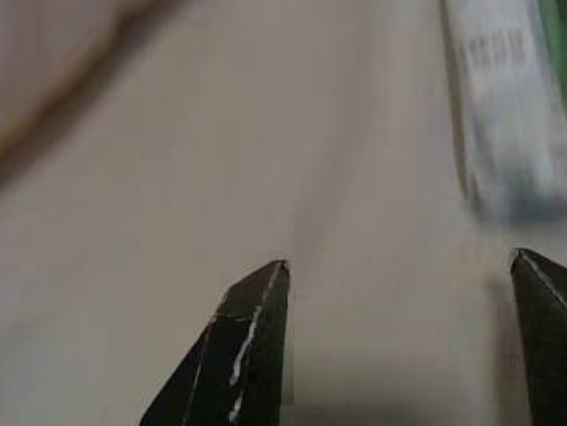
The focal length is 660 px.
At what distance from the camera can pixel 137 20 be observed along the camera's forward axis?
0.627 ft

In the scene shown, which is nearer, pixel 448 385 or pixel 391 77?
pixel 448 385

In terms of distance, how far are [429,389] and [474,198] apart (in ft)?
0.144

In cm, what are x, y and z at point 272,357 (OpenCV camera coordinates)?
(-0.1, 2.1, 9.7)

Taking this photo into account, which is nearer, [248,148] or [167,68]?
[248,148]

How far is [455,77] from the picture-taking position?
0.532 feet

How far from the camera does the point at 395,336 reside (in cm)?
12.5

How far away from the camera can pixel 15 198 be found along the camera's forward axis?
0.582 ft

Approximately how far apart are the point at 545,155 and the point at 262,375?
84 millimetres

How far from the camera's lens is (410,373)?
12.1 cm

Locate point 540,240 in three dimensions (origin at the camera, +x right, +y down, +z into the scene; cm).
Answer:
(5.3, 0.6, 13.1)

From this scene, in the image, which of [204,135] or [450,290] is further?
[204,135]

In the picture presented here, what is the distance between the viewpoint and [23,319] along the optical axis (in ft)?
0.507

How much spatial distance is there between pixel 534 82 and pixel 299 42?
0.070m

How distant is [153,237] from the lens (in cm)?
15.9

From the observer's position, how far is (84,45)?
0.164m

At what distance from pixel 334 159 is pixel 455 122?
0.100 ft

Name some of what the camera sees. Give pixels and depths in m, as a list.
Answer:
- tube (530, 61): 0.152 m
